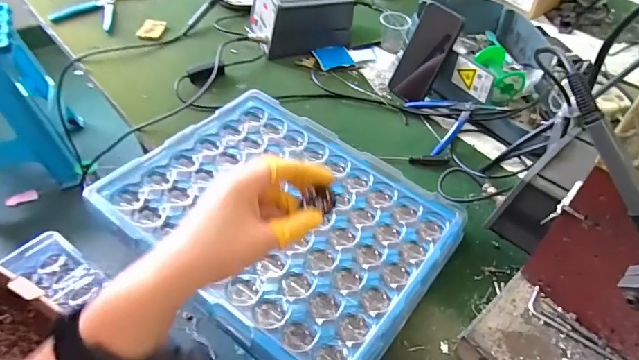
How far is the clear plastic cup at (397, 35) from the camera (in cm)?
82.9
